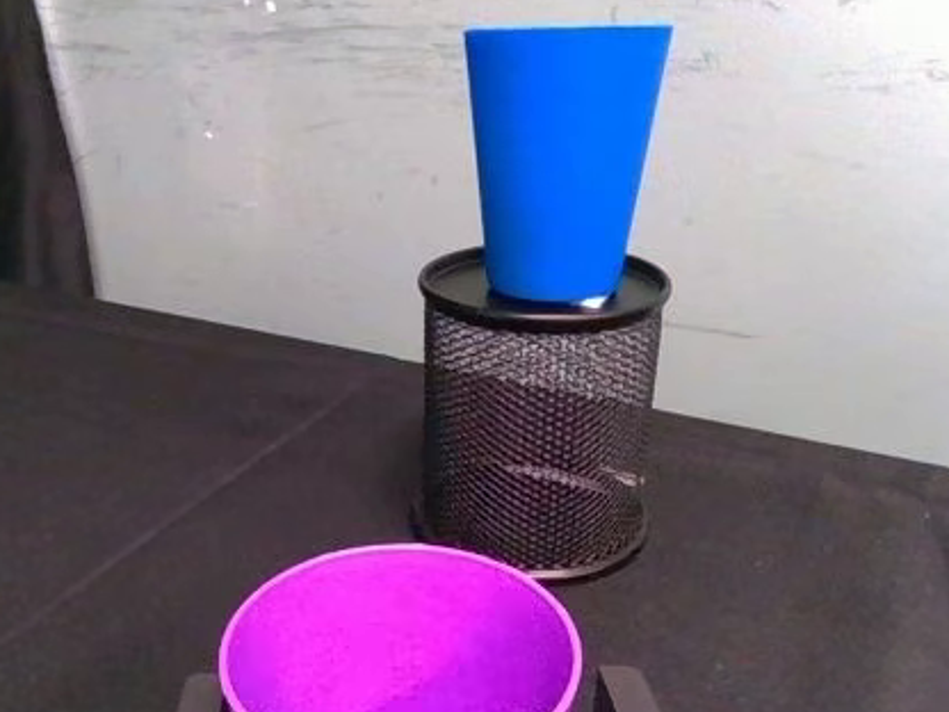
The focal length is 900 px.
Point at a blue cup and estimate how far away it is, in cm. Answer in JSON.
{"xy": [564, 99], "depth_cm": 26.0}
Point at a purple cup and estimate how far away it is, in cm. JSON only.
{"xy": [402, 681], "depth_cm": 17.2}
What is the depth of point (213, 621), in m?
0.299
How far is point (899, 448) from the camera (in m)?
0.641
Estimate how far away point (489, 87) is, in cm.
27.0
